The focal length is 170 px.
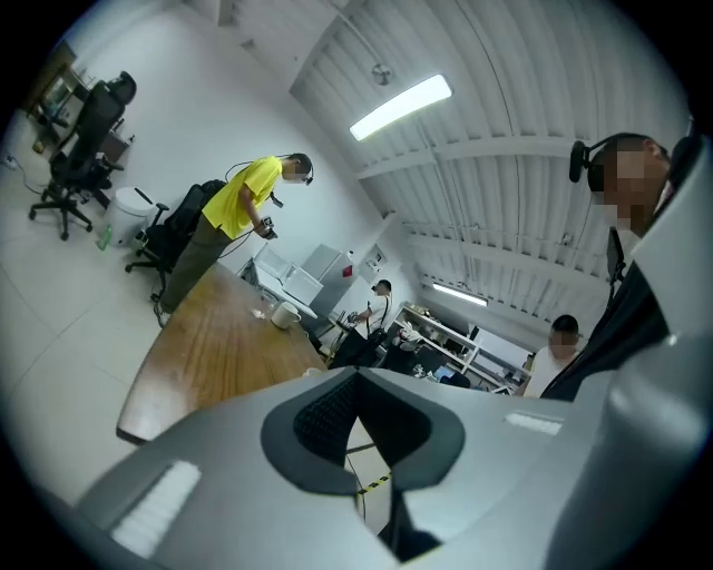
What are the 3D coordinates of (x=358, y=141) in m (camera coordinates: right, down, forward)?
(0.035, -2.039, 2.001)

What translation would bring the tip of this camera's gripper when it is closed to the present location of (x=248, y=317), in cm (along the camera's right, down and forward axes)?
(-42.6, 8.4, 47.7)

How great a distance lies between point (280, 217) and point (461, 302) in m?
4.22

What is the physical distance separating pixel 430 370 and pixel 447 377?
33.55 inches

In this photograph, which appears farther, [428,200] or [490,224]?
[428,200]

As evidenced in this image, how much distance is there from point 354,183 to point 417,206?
3.561 feet

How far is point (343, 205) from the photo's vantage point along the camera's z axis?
2.50 m

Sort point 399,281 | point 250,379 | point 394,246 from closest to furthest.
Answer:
point 250,379
point 394,246
point 399,281

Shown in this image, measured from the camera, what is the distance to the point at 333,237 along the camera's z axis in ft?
8.37

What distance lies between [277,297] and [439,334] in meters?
3.55

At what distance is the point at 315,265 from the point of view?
219.9cm

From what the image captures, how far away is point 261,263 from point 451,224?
8.718 feet

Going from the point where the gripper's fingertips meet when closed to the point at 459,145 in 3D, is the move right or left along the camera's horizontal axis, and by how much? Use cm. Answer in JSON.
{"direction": "right", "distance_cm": 100.3}

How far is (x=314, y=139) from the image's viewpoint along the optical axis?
1.93 meters

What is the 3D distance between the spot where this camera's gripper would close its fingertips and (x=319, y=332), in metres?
2.50

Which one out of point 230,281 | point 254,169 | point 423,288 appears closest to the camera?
point 230,281

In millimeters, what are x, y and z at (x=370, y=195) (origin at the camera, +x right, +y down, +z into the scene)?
(257, -1541, 2742)

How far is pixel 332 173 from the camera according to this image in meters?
2.24

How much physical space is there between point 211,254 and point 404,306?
378.9 centimetres

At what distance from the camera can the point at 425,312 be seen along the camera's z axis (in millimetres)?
3709

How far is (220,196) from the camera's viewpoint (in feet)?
2.95

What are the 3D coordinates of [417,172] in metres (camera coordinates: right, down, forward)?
(0.825, -1.494, 1.940)

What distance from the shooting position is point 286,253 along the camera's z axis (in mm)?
2207

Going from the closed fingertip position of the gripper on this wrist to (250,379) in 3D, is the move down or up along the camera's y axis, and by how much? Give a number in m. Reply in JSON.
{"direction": "down", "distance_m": 0.172}

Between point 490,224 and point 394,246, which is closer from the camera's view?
point 490,224

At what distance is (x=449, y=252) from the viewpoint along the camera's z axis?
263.2 centimetres

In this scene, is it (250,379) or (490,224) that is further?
(490,224)
